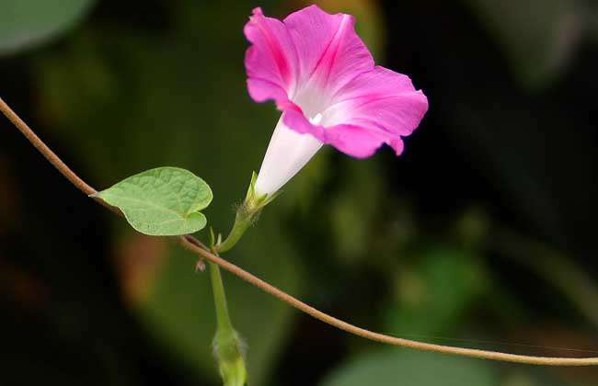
The true length of the green leaf located at (161, 201), not its pixel size, is 3.0 cm.
The distance from the camera to the white flower throat is 37.4 cm.
Measured across, the white flower throat comes to 1.1 cm.
